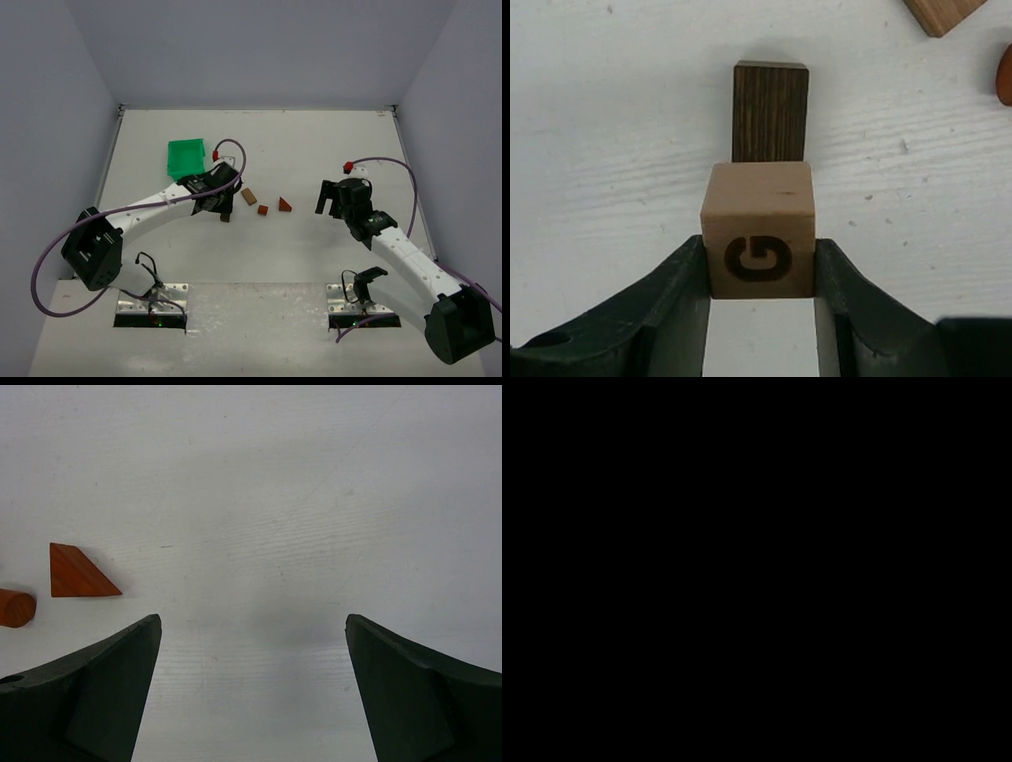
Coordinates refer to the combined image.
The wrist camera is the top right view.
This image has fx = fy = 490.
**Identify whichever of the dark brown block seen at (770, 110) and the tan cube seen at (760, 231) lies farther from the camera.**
the dark brown block

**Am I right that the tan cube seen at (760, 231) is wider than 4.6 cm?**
no

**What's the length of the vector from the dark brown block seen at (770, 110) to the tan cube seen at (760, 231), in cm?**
roughly 7.6 cm

